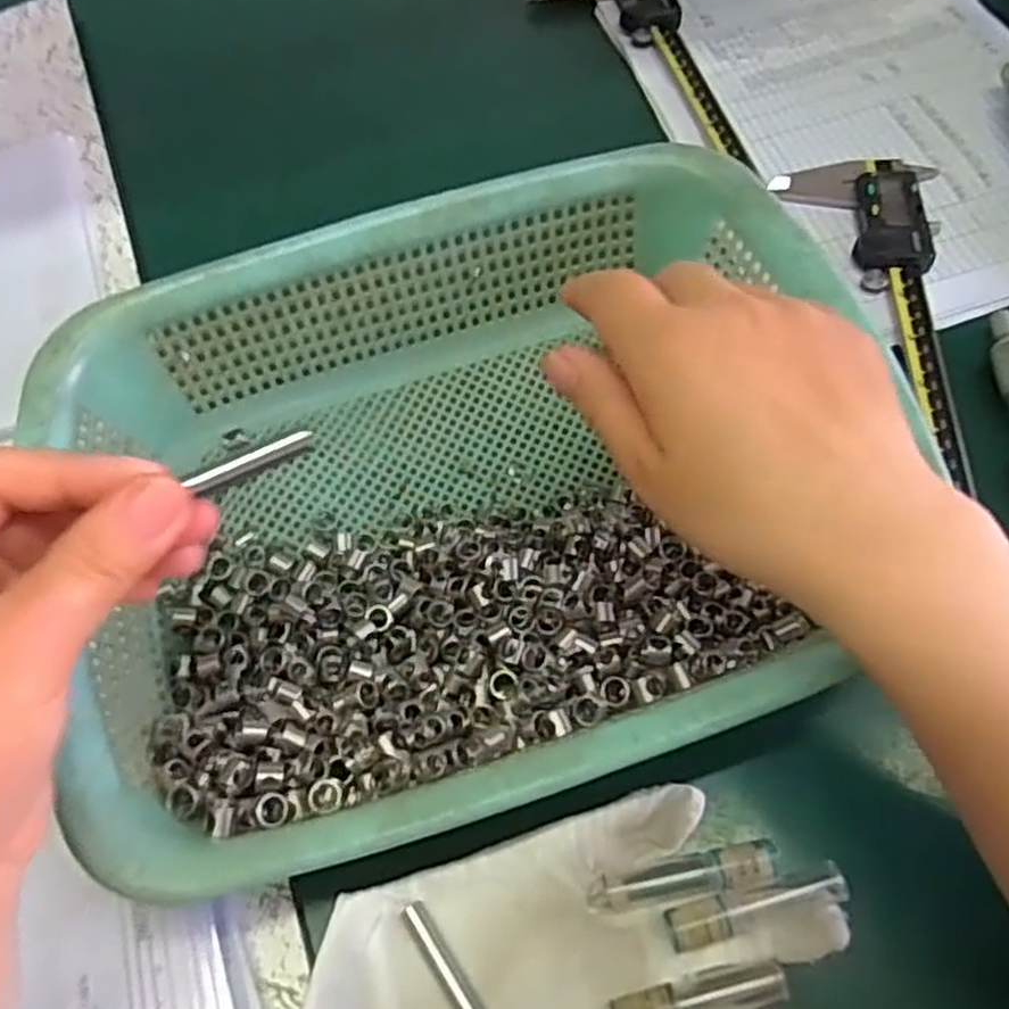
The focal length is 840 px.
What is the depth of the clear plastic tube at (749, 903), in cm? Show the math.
Edge pixels: (670, 935), (846, 879)
Physical size ≈ 6.1 cm
Size in the image = √((846 − 670)² + (935 − 879)²) = 185 px
Distance = focal length × physical size ÷ size in the image = 840 × 6.1 ÷ 185 = 27.7 cm
